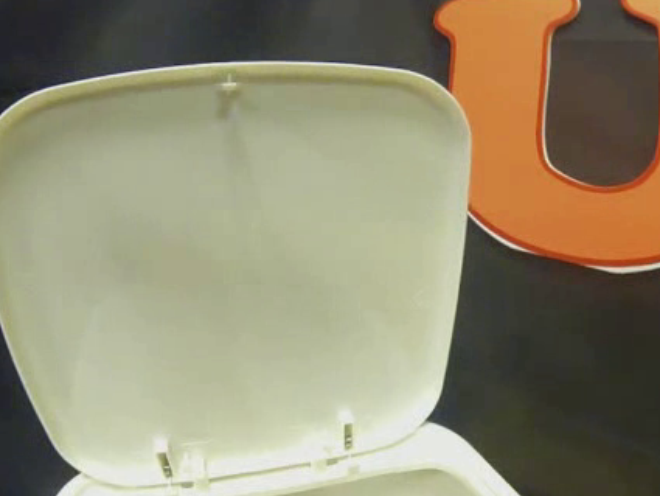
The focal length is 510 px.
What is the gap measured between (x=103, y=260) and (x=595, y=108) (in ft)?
1.27

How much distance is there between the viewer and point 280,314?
0.21m

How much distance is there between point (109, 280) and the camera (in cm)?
18.4

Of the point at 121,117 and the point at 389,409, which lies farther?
the point at 389,409

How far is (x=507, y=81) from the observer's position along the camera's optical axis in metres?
0.44

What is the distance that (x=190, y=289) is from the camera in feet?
0.64

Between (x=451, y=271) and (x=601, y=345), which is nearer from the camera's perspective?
(x=451, y=271)

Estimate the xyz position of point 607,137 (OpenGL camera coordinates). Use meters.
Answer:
(0.223, 0.117, -0.362)

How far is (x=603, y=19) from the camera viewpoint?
353 millimetres

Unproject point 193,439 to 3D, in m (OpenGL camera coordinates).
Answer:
(-0.067, -0.098, -0.212)

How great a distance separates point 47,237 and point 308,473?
0.18m

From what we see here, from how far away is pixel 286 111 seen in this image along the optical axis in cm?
18.5

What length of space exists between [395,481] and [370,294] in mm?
116

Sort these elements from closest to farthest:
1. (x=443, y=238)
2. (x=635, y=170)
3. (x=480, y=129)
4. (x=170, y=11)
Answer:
(x=443, y=238)
(x=635, y=170)
(x=480, y=129)
(x=170, y=11)

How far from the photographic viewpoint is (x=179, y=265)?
0.19 m

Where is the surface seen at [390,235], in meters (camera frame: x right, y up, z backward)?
(0.025, 0.006, -0.210)

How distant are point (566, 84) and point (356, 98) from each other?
29.7 centimetres

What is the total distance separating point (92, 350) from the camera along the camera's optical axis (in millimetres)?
189

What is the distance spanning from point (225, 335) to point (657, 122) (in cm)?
36.4

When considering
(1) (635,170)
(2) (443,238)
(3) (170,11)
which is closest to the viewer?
(2) (443,238)

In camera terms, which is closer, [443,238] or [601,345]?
[443,238]

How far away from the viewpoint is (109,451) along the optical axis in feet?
0.66

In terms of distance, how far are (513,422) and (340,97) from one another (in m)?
0.40
